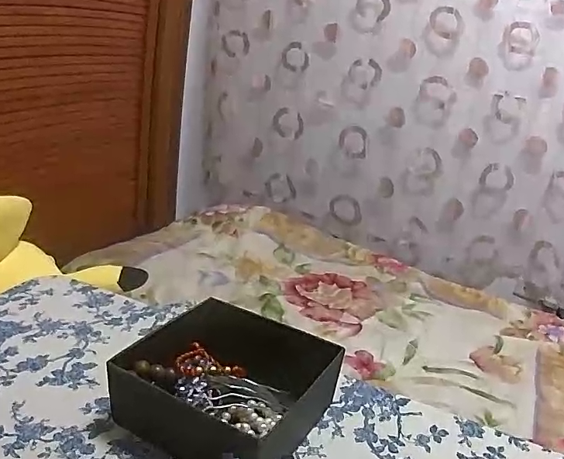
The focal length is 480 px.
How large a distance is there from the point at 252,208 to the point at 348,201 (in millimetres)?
761

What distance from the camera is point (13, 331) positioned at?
418 mm

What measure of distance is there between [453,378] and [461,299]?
1.388 ft

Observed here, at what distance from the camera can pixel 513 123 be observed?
183.9 cm

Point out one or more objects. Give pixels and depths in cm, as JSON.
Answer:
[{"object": "black box", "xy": [226, 390], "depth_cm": 33.6}]

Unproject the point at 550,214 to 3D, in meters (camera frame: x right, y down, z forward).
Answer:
(1.148, -0.129, 1.840)

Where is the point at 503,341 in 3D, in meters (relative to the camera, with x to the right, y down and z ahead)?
(0.571, 0.258, 1.110)

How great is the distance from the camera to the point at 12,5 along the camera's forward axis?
85.1 cm

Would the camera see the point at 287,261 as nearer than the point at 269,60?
Yes

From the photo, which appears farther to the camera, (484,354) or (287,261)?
(287,261)

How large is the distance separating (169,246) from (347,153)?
1.146 meters

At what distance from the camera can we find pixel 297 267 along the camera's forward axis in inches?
53.55

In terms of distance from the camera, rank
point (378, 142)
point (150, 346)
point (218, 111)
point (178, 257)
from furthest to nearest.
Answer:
1. point (218, 111)
2. point (378, 142)
3. point (178, 257)
4. point (150, 346)

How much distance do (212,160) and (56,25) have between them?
1.477 metres

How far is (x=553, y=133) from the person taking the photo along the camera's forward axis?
176.8cm

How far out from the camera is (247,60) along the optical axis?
2.236 metres

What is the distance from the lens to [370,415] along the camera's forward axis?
367 mm

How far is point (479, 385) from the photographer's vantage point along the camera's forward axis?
35.91 inches
